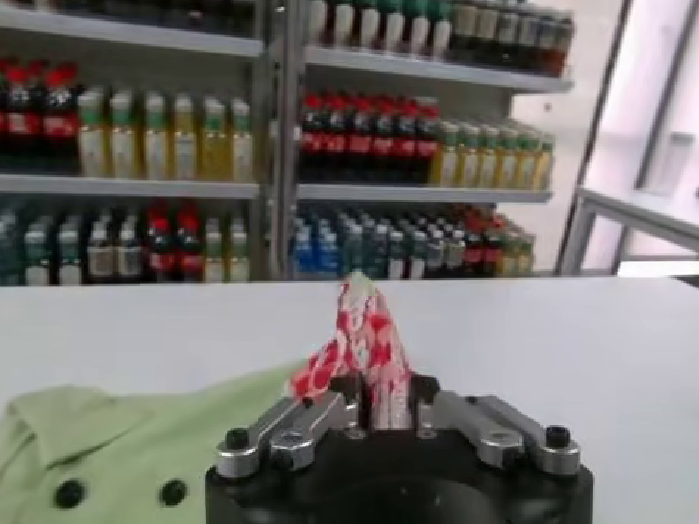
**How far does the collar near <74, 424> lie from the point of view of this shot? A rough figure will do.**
Around 31 cm.

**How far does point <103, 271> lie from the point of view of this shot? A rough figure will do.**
Around 126 cm.

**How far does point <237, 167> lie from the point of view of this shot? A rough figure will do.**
Around 129 cm.

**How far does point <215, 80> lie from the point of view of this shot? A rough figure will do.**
Around 148 cm.

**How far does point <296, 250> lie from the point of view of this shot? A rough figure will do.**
Around 140 cm.

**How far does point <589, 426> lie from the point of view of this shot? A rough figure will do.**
Around 38 cm.

